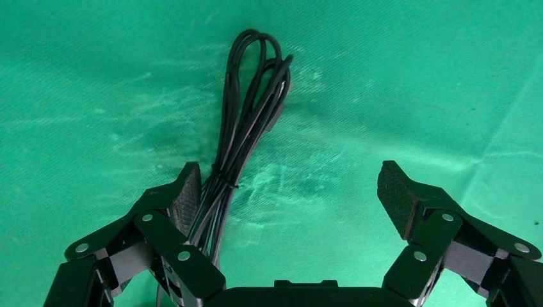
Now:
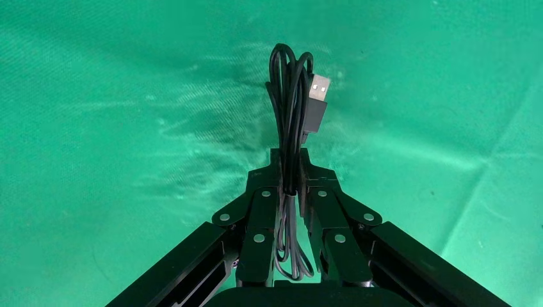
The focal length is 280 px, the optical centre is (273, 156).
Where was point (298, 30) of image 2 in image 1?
[264, 27]
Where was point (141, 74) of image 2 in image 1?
[86, 85]
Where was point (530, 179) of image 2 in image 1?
[524, 177]
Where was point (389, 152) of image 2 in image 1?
[373, 157]
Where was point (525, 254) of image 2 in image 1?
hidden
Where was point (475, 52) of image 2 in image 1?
[466, 44]
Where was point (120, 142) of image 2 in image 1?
[70, 162]
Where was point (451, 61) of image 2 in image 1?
[439, 55]
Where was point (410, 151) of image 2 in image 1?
[396, 154]
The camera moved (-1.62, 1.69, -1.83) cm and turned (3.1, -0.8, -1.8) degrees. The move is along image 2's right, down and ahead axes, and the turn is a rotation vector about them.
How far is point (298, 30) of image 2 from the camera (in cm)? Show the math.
Same point in image 1: (264, 27)
Lens distortion: small
With the camera's turn undone = (264, 27) rotated by (-3.1, 0.8, 1.8) degrees = (272, 45)
Shift in x = 272 − 298 = -26 px
Pixels from centre = 272 − 273 = -1 px
Depth = (focal length × move right − pixels from centre × move ahead) / shift = (280 × (-1.62) − (-1) × (-1.83)) / (-26) = (-453.6 − 1.83) / (-26) = -455.43 / (-26) = 17.5 cm
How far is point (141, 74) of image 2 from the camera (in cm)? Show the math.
Same point in image 1: (86, 85)
Lens distortion: small
With the camera's turn undone = (86, 85) rotated by (-3.1, 0.8, 1.8) degrees = (96, 96)
Shift in x = 96 − 141 = -45 px
Pixels from centre = 96 − 273 = -177 px
Depth = (focal length × move right − pixels from centre × move ahead) / shift = (280 × (-1.62) − (-177) × (-1.83)) / (-45) = (-453.6 − 323.91) / (-45) = -777.51 / (-45) = 17.3 cm
